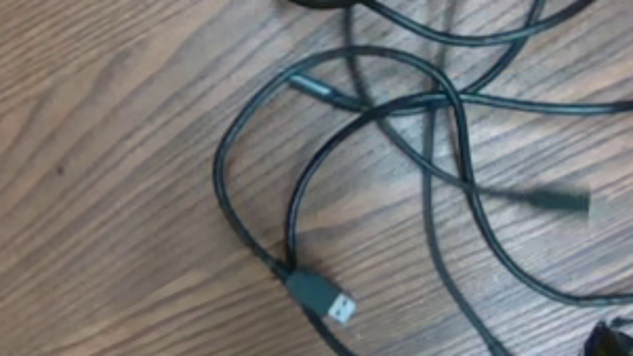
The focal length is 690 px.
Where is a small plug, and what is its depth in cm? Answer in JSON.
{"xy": [312, 291], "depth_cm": 33.4}
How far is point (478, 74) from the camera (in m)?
0.333
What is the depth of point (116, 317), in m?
0.354
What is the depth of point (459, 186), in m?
0.332
